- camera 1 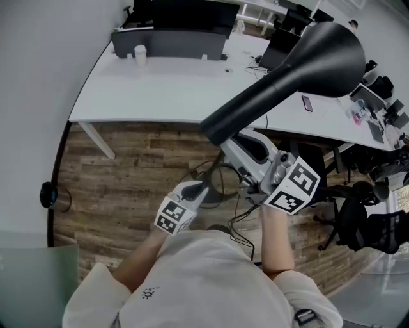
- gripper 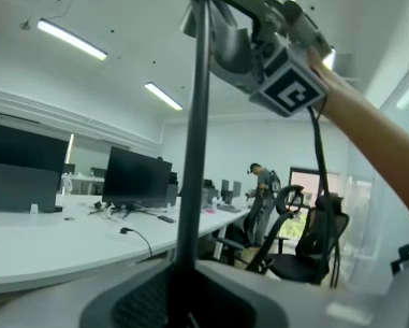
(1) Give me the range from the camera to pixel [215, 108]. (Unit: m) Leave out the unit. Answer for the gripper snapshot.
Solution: 4.64
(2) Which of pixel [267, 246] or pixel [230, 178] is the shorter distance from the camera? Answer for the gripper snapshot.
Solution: pixel [267, 246]
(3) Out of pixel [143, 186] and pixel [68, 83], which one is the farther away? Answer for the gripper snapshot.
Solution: pixel [68, 83]
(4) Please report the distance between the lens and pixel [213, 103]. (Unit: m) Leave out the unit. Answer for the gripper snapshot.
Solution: 4.65
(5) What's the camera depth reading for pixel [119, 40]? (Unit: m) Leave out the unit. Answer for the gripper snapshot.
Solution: 2.46
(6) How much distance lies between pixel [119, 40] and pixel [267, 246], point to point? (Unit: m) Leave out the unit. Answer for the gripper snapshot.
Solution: 3.76
